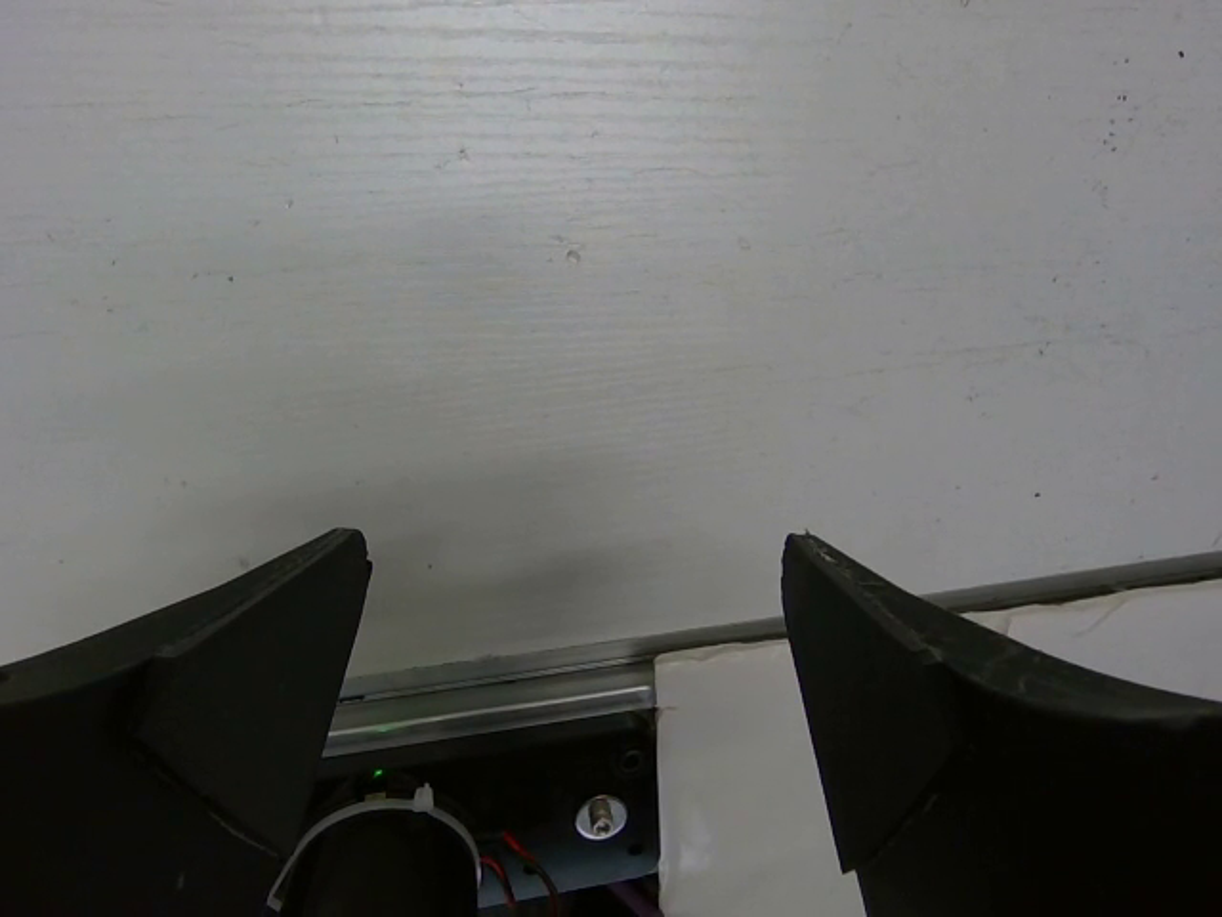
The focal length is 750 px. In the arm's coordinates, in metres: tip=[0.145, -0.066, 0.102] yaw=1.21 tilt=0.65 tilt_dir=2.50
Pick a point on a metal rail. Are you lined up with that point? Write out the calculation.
Metal rail: at (499, 688)
Spot straight below the gripper: (522, 442)
Offset right in the image ≈ -0.010 m
Offset up in the image ≈ -0.090 m
Image right, in the arm's axes = (cos(yaw), sin(yaw)) = (cos(1.21), sin(1.21)) = (0.353, 0.936)
Image up, in the arm's axes = (-sin(yaw), cos(yaw)) = (-0.936, 0.353)
Move = offset right × image right + offset up × image up = -0.010 × (0.353, 0.936) + (-0.090) × (-0.936, 0.353) = (0.081, -0.041) m
Goal = tip + move = (0.145, -0.066) + (0.081, -0.041) = (0.226, -0.107) m
Distance to move = √(0.081² + (-0.041)²) = 0.091 m
Lined up (within 0.02 m)? 0.091 ≥ 0.02, so no
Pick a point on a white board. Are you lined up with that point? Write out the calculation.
White board: at (766, 765)
Spot straight below the gripper: (522, 442)
Offset right in the image ≈ 0.092 m
Offset up in the image ≈ -0.133 m
Image right, in the arm's axes = (cos(yaw), sin(yaw)) = (cos(1.21), sin(1.21)) = (0.353, 0.936)
Image up, in the arm's axes = (-sin(yaw), cos(yaw)) = (-0.936, 0.353)
Move = offset right × image right + offset up × image up = 0.092 × (0.353, 0.936) + (-0.133) × (-0.936, 0.353) = (0.157, 0.039) m
Goal = tip + move = (0.145, -0.066) + (0.157, 0.039) = (0.302, -0.027) m
Distance to move = √(0.157² + 0.039²) = 0.162 m
Lined up (within 0.02 m)? 0.162 ≥ 0.02, so no
